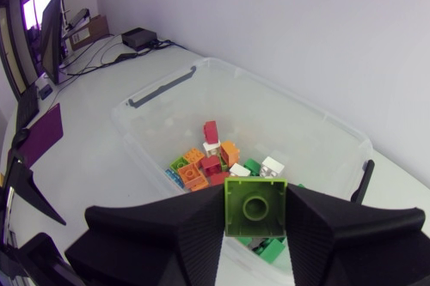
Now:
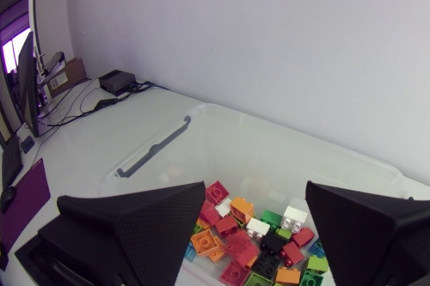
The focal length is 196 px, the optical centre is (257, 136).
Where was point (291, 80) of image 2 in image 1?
[296, 51]
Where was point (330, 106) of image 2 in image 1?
[330, 80]
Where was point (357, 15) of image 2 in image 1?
[363, 0]
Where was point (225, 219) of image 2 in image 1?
[211, 158]
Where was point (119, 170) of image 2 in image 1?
[129, 100]
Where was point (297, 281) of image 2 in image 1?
hidden
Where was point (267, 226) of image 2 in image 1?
[248, 172]
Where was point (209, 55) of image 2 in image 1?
[226, 21]
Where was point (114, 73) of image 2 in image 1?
[137, 30]
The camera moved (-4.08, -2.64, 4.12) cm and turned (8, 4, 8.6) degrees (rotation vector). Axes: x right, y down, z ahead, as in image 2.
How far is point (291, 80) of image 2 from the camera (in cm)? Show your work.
In image 1: (296, 51)
Lens distortion: too large to triangulate
Depth by eye ~ 44.3 cm
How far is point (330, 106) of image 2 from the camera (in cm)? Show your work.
In image 1: (330, 80)
Lens distortion: too large to triangulate
Depth by eye ~ 42.9 cm
